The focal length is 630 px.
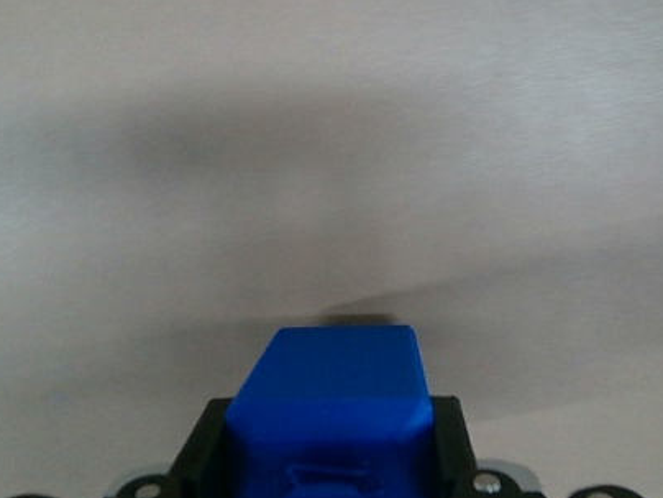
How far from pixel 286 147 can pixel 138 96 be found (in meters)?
0.05

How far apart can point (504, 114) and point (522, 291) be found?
0.200 feet

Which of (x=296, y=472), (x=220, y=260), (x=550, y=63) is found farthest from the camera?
(x=220, y=260)

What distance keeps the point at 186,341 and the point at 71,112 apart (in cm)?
8.8

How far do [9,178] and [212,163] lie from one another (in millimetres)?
71

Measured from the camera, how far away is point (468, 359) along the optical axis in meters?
0.22

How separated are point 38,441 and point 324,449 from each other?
0.15 metres

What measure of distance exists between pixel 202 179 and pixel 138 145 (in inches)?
0.97

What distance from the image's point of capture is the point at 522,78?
0.20 metres

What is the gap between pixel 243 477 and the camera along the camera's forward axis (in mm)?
136

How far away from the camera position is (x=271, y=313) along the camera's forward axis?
22.5 centimetres

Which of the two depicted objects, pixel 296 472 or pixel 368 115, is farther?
pixel 368 115

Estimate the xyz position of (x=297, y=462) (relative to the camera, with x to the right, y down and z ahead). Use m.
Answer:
(-0.007, 0.043, 0.134)

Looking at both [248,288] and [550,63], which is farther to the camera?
[248,288]

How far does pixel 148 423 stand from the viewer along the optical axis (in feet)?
0.78

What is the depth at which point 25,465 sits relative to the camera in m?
0.24

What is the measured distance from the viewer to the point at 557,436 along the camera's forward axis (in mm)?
224

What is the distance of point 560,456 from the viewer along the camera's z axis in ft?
0.74

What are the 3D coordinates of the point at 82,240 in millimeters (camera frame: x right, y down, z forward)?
(-86, -3, 226)

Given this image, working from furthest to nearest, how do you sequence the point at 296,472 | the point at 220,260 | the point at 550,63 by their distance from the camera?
the point at 220,260
the point at 550,63
the point at 296,472

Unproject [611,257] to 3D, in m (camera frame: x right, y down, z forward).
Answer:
(0.096, 0.003, 0.210)

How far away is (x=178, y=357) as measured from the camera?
0.23 metres
